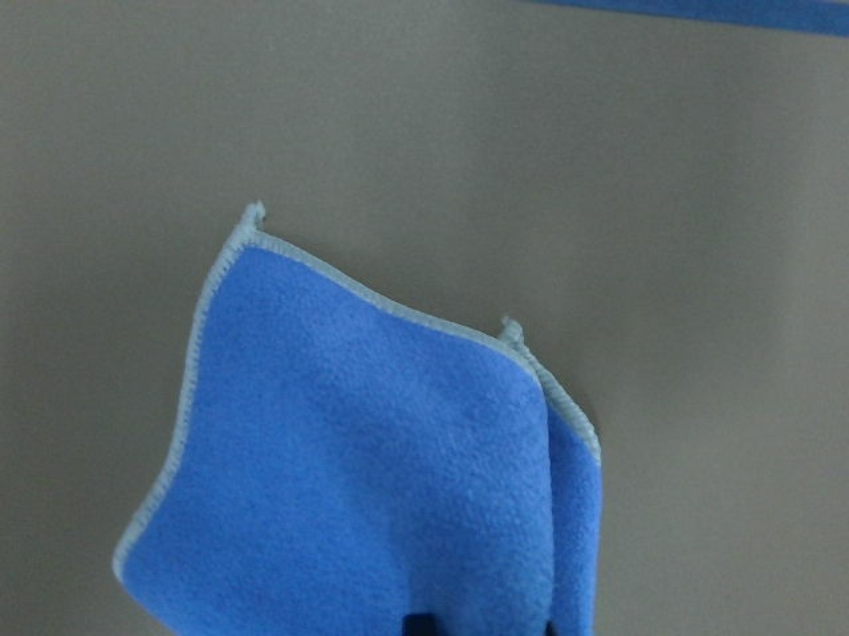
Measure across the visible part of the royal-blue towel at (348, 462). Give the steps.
Real size: about 13.9 cm
Opposite edges: (180, 406), (599, 546)
Size in pixels = sqrt((599 - 180)^2 + (546 - 406)^2) = 442 px
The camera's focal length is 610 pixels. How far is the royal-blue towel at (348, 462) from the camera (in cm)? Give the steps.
Distance from the camera = focal length * real size / size in pixels = 610 * 13.9 / 442 = 19.2 cm
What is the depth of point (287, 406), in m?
0.190
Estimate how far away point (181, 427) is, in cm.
19.8
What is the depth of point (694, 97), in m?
0.190
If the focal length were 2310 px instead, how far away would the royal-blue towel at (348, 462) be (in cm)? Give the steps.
Distance from the camera = focal length * real size / size in pixels = 2310 * 13.9 / 442 = 72.6 cm
